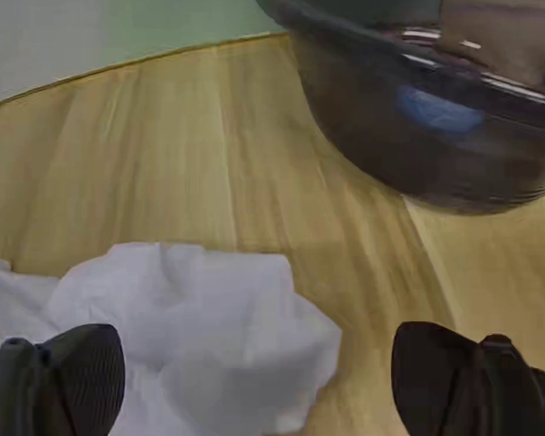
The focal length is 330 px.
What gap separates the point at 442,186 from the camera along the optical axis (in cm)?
22.6

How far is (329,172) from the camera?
11.31 inches

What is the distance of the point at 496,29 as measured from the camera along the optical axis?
0.30 m

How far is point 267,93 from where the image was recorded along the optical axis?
35.0cm

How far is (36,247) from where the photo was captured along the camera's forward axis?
267 millimetres

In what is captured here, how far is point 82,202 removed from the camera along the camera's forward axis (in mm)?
292

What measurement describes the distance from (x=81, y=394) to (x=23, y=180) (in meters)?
0.35

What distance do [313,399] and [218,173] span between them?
0.20m

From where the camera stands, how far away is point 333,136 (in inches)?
11.24

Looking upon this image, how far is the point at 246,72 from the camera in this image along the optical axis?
375 mm

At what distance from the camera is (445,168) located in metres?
0.20

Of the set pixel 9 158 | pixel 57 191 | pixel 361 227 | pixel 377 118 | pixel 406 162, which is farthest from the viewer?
pixel 9 158

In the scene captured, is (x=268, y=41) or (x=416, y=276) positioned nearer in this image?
(x=416, y=276)

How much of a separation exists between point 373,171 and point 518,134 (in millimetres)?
133

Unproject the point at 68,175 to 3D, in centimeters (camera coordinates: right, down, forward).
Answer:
(-21.8, -4.1, 31.2)

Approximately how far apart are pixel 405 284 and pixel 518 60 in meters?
0.31

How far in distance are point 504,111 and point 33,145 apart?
468 mm

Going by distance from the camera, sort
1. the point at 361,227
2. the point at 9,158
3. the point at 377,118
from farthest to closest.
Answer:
the point at 9,158
the point at 361,227
the point at 377,118

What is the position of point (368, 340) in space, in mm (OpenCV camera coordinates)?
(64, 83, 211)

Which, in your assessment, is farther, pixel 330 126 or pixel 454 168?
pixel 330 126

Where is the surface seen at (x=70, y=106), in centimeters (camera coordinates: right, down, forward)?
(-27.2, -14.4, 37.9)

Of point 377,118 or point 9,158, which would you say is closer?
point 377,118

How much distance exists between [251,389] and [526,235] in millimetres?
248
